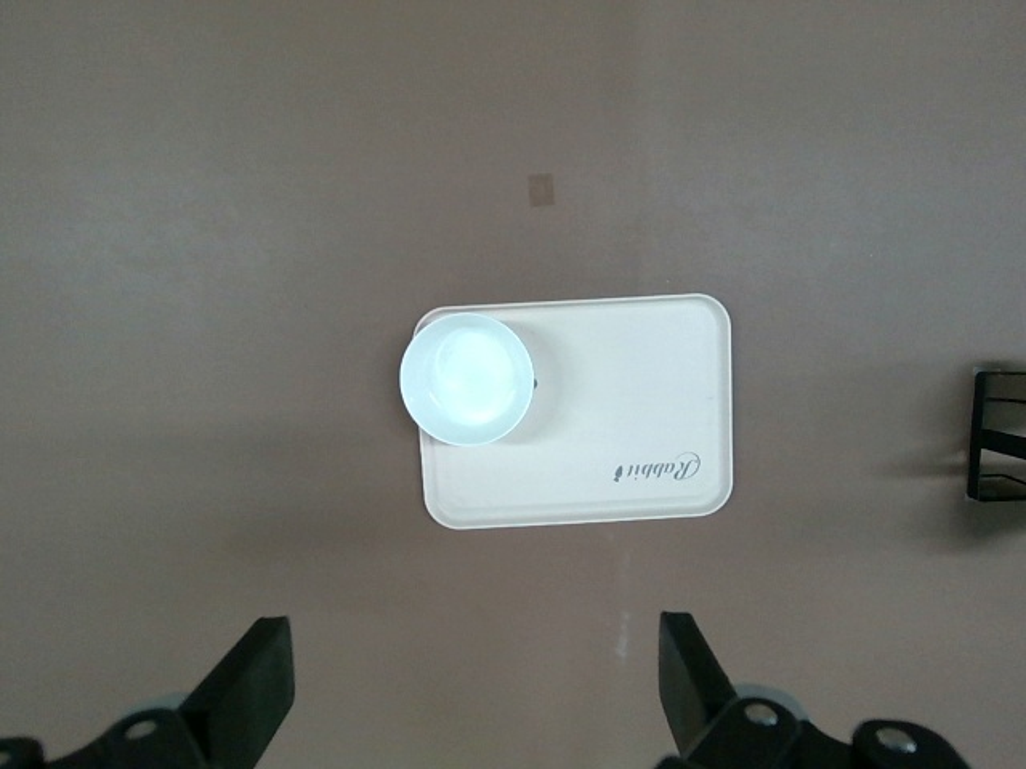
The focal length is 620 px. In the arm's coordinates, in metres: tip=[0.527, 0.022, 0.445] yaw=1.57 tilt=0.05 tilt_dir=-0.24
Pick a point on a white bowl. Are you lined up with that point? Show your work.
White bowl: pixel (465, 372)
Where the gripper would land: (512, 398)
Offset right in the image: about -0.044 m
Offset up in the image: about 0.025 m
Image right, in the arm's axes = (cos(yaw), sin(yaw)) = (cos(1.57), sin(1.57)) = (0.001, 1.000)
Image up, in the arm's axes = (-sin(yaw), cos(yaw)) = (-1.000, 0.001)
Move = offset right * image right + offset up * image up = -0.044 * (0.001, 1.000) + 0.025 * (-1.000, 0.001) = (-0.025, -0.044) m
New position = tip + move = (0.527, 0.022) + (-0.025, -0.044) = (0.502, -0.022) m
Length of the move = sqrt((-0.025)^2 + (-0.044)^2) = 0.051 m
Lined up (within 0.02 m)? 0.051 >= 0.02, so no
